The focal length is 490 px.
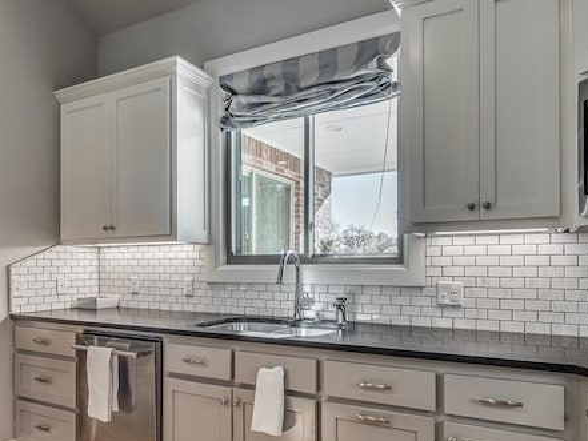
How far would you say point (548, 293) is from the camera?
2.16 metres

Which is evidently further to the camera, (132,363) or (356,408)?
(132,363)

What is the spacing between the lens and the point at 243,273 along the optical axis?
117 inches

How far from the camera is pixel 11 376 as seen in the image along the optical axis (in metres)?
3.04

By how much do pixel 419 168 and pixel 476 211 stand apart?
0.31m

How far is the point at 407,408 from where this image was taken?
1.77 meters

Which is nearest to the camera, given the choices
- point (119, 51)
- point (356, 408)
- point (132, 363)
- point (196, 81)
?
point (356, 408)

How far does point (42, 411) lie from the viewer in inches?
113

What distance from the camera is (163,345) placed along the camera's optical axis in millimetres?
2403

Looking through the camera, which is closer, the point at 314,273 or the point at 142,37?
the point at 314,273

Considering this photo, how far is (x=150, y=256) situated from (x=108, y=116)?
94 centimetres

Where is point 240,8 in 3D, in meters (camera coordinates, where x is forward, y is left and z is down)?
(3.16, 0.33, -1.31)

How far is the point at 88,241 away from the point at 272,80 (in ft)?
5.18

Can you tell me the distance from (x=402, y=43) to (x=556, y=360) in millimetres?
1487

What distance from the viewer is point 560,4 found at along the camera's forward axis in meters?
1.97

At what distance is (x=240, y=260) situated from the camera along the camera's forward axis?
306 centimetres

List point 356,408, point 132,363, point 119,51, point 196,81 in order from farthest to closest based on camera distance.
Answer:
point 119,51 → point 196,81 → point 132,363 → point 356,408

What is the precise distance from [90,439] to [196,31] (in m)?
2.58

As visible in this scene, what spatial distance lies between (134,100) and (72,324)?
138 cm

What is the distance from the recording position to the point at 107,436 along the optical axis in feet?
8.39

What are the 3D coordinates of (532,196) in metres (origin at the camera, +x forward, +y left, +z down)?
(1.95, -0.94, -0.09)

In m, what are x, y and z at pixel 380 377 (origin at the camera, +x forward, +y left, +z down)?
(1.84, -0.33, 0.60)

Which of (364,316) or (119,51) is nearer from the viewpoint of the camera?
(364,316)
